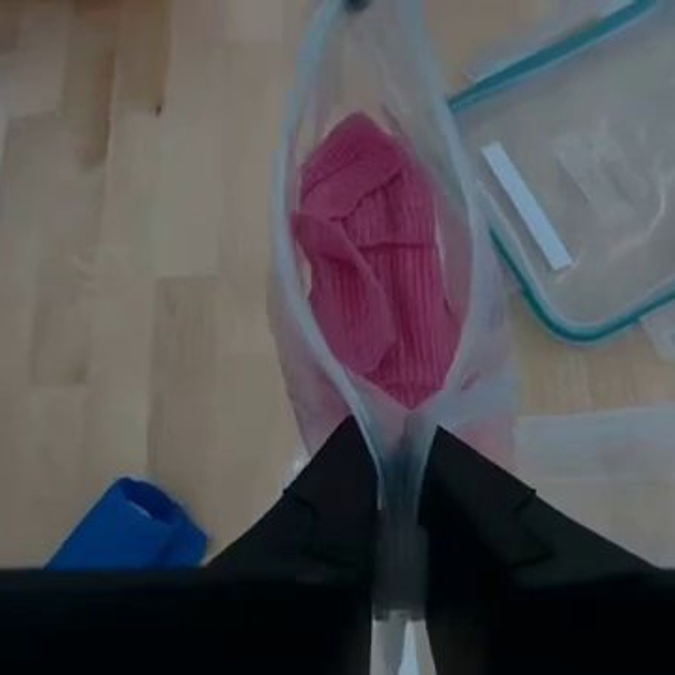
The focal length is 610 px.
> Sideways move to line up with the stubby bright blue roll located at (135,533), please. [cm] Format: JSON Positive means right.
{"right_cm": -11.4}
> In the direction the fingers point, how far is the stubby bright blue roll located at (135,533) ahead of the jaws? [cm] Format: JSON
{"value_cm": 16.8}
